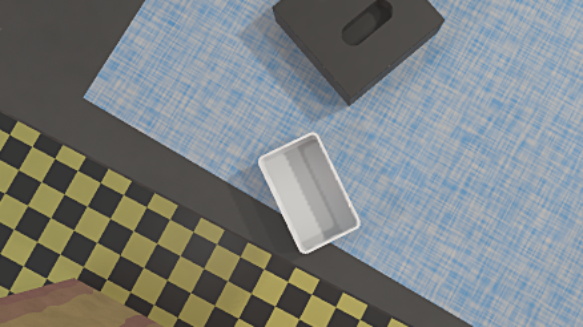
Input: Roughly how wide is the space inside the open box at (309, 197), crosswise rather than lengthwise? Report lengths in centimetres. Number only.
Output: 4.1
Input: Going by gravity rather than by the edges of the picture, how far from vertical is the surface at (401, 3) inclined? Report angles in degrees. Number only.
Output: 90
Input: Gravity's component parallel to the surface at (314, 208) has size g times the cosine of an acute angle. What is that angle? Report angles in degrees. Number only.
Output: 90
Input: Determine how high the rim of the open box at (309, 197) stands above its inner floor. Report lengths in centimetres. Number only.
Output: 2.5
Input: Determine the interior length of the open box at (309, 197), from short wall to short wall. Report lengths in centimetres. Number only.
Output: 6.7
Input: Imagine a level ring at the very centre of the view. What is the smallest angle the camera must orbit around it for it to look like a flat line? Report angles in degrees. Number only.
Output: 84
